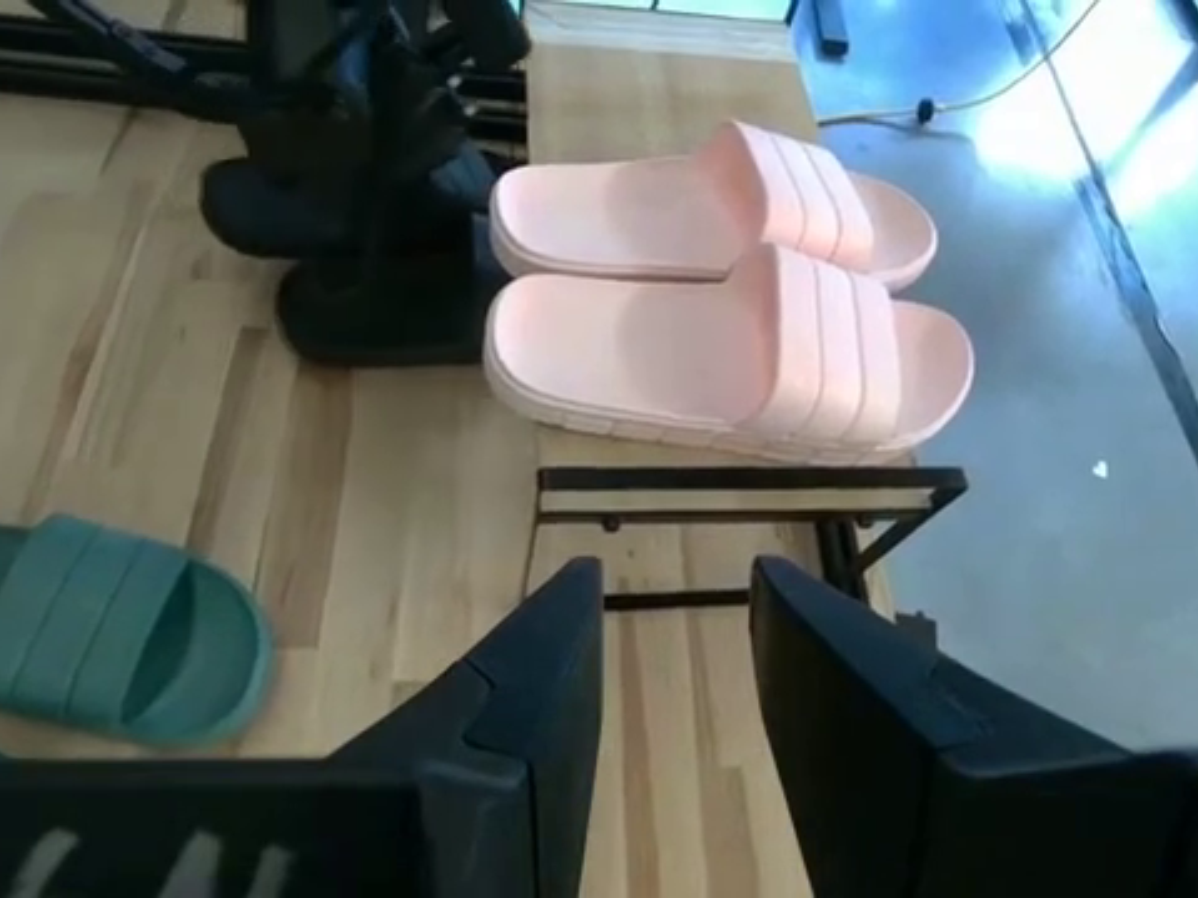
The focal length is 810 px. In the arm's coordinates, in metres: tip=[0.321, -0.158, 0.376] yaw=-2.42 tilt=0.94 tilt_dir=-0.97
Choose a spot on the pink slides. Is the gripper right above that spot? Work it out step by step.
Pink slides: at (735, 285)
Going straight down, the gripper lands at: (518, 868)
Offset right in the picture: about 0.082 m
Offset up in the picture: about 0.253 m
Picture right, in the arm's axes = (cos(yaw), sin(yaw)) = (cos(-2.42), sin(-2.42)) = (-0.751, -0.661)
Picture up, in the arm's axes = (-sin(yaw), cos(yaw)) = (0.661, -0.751)
Move = offset right * picture right + offset up * picture up = 0.082 * (-0.751, -0.661) + 0.253 * (0.661, -0.751) = (0.106, -0.244) m
New position = tip + move = (0.321, -0.158) + (0.106, -0.244) = (0.427, -0.402) m
Distance to move = sqrt(0.106^2 + (-0.244)^2) = 0.266 m
Lined up (within 0.02 m)? 0.266 >= 0.02, so no
